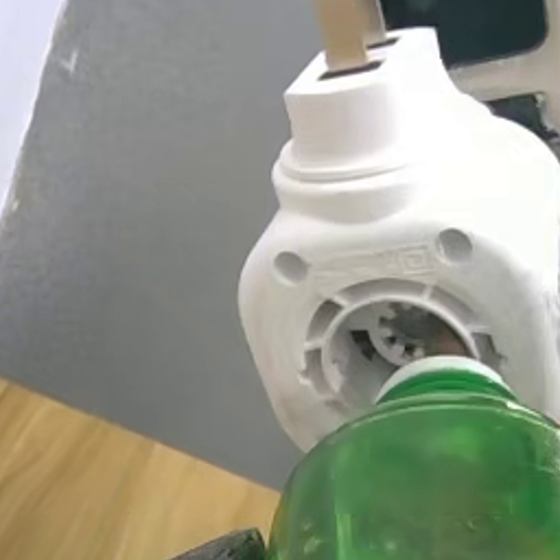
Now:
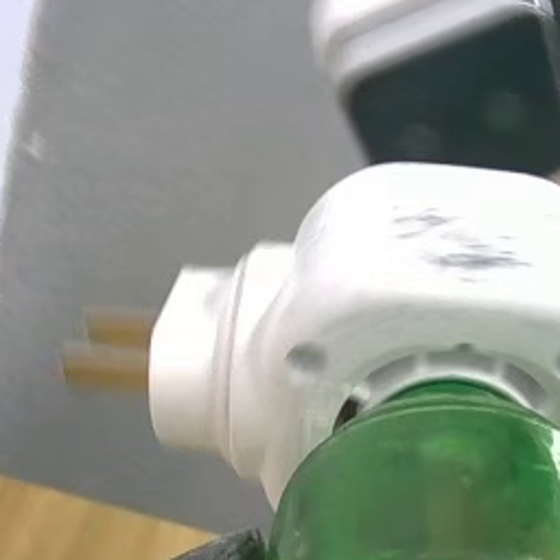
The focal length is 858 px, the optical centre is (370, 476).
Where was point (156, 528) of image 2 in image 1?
[150, 450]
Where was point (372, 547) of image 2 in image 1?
moved
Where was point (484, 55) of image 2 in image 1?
moved
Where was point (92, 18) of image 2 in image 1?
out of view
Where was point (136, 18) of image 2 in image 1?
out of view
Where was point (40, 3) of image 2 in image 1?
out of view
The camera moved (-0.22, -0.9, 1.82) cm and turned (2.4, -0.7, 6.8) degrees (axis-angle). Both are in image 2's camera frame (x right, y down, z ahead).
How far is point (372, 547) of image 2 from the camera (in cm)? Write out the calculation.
Same point in image 1: it moved, so can't triangulate
Estimated depth ≈ 8.8 cm
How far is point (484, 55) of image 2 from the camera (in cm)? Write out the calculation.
Same point in image 1: it moved, so can't triangulate
Estimated depth ≈ 15.1 cm
